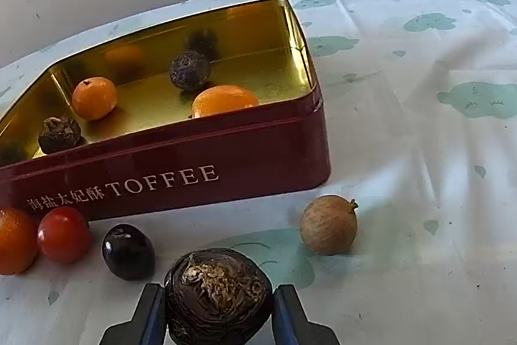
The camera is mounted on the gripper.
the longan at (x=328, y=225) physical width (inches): 1.0
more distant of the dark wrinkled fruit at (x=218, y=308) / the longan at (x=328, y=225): longan
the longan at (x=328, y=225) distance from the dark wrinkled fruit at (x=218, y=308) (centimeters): 5.9
